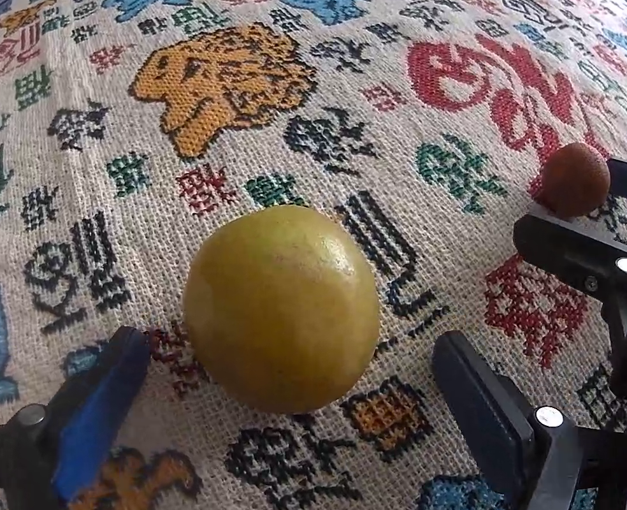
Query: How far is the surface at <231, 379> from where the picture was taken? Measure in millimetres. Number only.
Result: 86
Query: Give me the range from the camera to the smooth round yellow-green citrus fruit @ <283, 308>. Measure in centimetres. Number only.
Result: 8.1
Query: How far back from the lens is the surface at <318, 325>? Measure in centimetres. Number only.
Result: 8.2
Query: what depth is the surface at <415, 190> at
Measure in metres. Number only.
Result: 0.152
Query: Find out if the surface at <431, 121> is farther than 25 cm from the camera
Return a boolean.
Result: False
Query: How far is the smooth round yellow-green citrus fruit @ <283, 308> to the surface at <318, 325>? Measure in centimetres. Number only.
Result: 0.8
